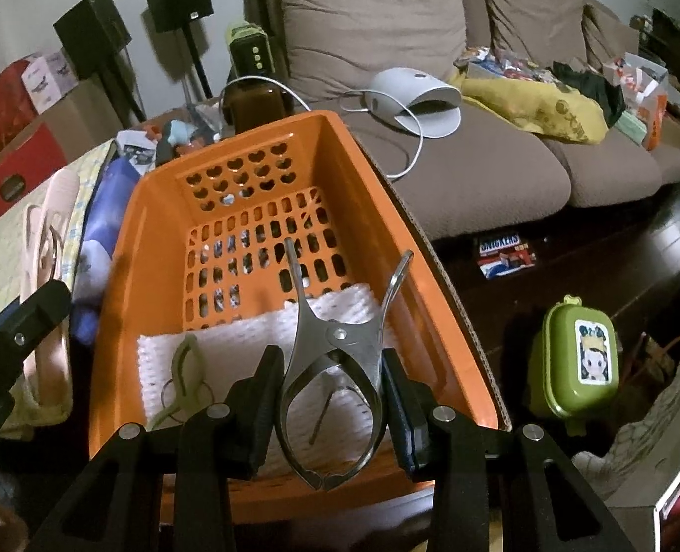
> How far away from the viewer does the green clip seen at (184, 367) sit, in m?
0.195 meters
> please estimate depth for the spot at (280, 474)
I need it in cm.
17.1 centimeters
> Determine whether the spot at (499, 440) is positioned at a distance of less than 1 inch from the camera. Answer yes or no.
no
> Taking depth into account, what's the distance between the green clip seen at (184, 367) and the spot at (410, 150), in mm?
482 millimeters
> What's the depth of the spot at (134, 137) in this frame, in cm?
59.6 centimeters
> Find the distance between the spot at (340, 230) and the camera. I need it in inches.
11.6 inches
